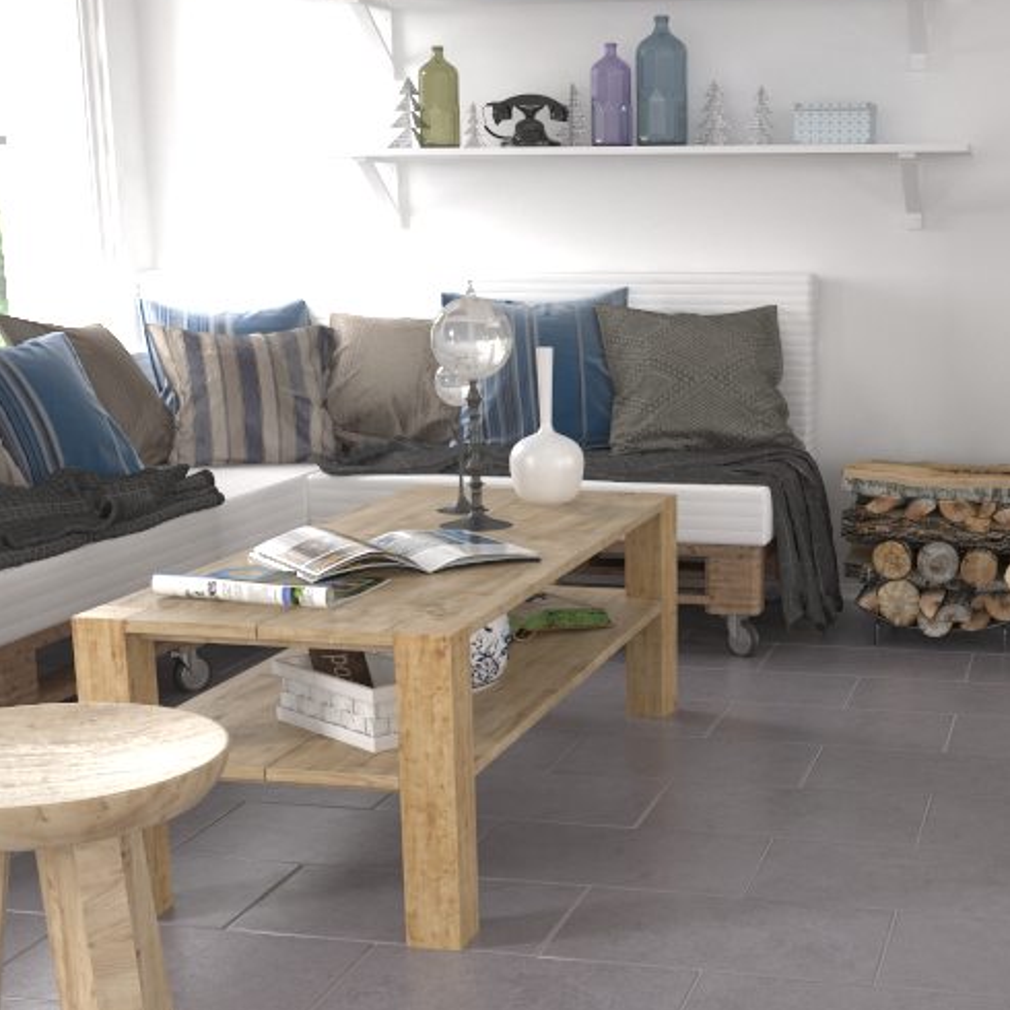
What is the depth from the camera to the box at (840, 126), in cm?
485.6
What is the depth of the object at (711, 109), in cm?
494.6
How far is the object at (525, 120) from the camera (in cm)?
501.9
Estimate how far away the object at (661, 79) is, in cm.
489.2
